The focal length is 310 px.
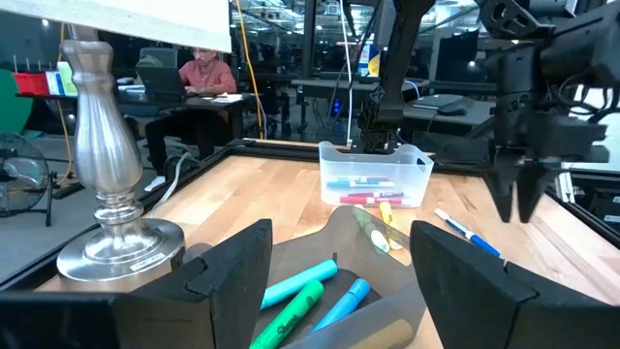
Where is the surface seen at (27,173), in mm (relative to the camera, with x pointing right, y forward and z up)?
(-1984, 2159, 29)

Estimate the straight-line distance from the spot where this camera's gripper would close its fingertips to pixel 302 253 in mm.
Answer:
262

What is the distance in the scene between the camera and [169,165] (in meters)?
0.597

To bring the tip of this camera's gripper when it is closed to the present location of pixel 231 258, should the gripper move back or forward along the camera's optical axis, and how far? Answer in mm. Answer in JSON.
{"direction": "back", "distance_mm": 38}

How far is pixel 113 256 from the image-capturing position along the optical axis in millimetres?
324

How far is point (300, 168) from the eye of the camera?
28.29 inches

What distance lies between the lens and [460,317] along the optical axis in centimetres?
7.7

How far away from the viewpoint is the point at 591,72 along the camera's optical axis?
1.052 ft

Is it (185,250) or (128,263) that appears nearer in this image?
(128,263)

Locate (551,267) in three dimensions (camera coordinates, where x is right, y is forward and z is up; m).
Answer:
(0.308, 0.400, -0.116)

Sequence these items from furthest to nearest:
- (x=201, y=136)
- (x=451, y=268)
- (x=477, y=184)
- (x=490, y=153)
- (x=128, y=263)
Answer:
(x=201, y=136)
(x=477, y=184)
(x=490, y=153)
(x=128, y=263)
(x=451, y=268)

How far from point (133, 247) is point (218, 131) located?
203.8 cm

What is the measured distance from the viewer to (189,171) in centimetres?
61.0

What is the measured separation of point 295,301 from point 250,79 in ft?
8.966

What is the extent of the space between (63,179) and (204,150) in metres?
1.181

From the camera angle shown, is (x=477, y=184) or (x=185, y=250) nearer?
(x=185, y=250)

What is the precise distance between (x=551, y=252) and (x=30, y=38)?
4.117 meters

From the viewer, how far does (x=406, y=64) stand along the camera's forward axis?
2.029 ft

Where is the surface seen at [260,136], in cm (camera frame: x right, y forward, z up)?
(-39.7, 237.6, 31.1)

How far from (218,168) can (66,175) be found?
2.567 meters

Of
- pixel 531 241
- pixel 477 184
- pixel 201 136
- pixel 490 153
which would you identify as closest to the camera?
pixel 490 153

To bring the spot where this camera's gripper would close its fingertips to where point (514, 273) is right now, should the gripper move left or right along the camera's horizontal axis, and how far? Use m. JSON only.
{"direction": "right", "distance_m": 0.034}

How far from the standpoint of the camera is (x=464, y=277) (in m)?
0.075

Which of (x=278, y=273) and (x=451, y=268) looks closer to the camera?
(x=451, y=268)

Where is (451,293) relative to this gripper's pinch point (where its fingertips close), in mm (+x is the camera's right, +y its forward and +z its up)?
(26, -29, -11)

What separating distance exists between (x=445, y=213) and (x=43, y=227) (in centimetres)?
239.8

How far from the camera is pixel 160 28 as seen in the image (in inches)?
8.93
